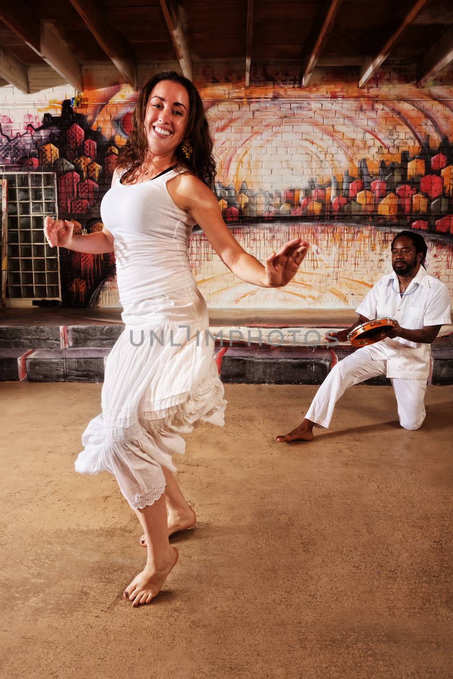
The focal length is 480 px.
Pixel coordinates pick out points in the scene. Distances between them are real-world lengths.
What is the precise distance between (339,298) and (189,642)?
551 cm

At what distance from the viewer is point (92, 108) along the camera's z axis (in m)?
6.26

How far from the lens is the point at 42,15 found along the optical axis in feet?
16.3

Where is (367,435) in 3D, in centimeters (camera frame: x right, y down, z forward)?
(97, 66, 327)

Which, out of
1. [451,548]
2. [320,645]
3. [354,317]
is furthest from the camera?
[354,317]

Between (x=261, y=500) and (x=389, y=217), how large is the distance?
5.04 meters

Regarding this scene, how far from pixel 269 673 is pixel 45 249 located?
6294 millimetres

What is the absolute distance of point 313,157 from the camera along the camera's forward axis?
6269 millimetres

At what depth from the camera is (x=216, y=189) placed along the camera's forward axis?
6.35 meters

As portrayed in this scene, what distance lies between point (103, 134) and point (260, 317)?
3274mm

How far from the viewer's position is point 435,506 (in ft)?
7.57

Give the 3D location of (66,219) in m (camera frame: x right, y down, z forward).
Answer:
(-2.18, -1.64, 6.53)

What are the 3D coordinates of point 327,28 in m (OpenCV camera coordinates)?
(0.99, -3.06, 4.67)

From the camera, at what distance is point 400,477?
263cm

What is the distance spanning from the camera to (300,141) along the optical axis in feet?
20.5

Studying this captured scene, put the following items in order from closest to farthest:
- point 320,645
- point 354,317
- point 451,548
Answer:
1. point 320,645
2. point 451,548
3. point 354,317

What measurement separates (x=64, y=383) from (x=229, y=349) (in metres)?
1.66

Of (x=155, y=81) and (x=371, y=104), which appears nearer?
(x=155, y=81)

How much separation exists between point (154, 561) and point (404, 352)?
7.53 ft

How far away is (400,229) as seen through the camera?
6324mm

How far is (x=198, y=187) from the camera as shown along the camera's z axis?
4.87 ft

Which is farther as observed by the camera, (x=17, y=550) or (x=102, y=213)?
(x=17, y=550)

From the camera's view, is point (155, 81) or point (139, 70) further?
point (139, 70)
